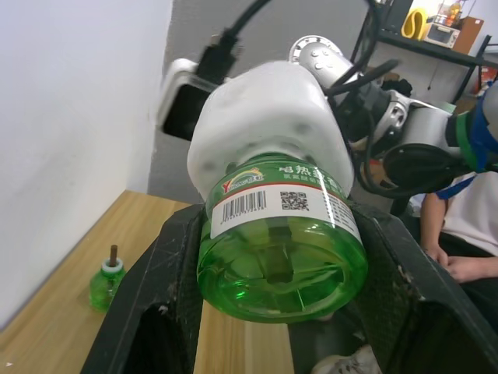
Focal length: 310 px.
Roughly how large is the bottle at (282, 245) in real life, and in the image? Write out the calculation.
Actual size: about 4.5 cm
Opposite edges: (282, 154), (282, 322)
Size in the image = 322 - 154 = 168 px
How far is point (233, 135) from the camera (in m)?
0.098
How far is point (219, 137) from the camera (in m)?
0.098
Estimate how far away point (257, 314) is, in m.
0.079
